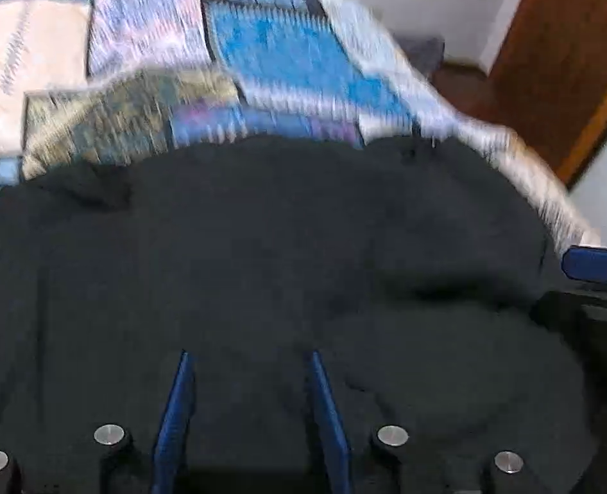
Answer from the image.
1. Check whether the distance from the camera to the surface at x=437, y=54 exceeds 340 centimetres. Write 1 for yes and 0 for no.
0
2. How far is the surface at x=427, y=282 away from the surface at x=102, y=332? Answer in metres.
0.174
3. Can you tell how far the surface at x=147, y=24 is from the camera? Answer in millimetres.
449
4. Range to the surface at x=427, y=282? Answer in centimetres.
20.2
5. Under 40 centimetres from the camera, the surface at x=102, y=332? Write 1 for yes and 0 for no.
1
